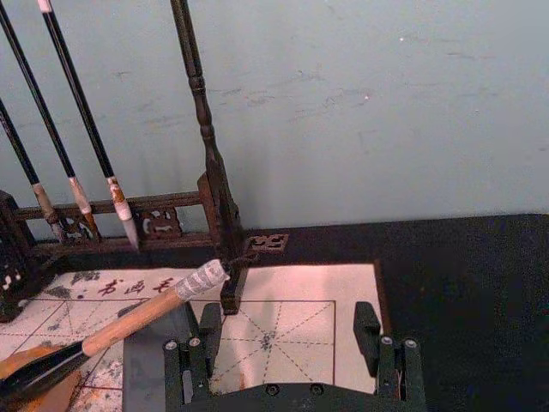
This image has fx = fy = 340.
<question>Which of the two, the spot at pixel (419, 153) or the spot at pixel (45, 106), is further from the camera?</question>
<answer>spot at pixel (419, 153)</answer>
<question>How far back from the lens is the spot at pixel (537, 139) (mm)? Just the number.</question>
<answer>356</answer>
<question>How far away from the viewer does the spot at pixel (185, 164) sit (mm)? Just the number.</question>
<answer>439</answer>
